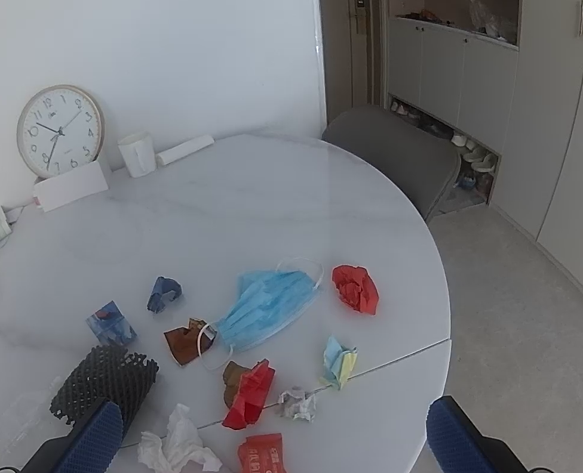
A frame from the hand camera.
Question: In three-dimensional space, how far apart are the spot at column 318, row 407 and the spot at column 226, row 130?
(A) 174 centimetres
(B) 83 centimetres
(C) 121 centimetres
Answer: B

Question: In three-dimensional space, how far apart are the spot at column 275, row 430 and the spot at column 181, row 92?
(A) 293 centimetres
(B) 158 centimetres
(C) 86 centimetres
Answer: C

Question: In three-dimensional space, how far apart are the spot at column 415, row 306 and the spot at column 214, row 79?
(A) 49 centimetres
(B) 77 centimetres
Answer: B

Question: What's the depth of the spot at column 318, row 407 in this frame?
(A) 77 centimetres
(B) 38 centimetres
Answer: B

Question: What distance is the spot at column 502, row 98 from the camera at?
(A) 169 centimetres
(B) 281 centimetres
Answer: A

